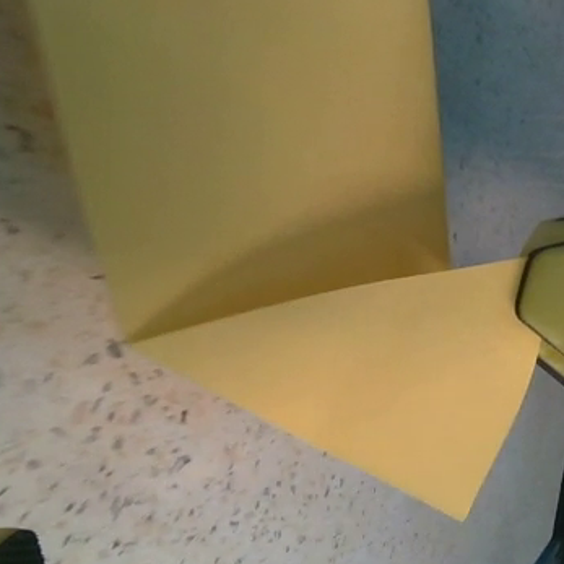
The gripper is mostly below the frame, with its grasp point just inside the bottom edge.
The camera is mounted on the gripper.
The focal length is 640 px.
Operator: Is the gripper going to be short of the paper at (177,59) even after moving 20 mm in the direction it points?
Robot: Yes
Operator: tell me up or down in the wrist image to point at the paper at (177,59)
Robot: up
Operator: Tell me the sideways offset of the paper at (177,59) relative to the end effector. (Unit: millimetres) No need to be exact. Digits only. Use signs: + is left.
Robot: +25
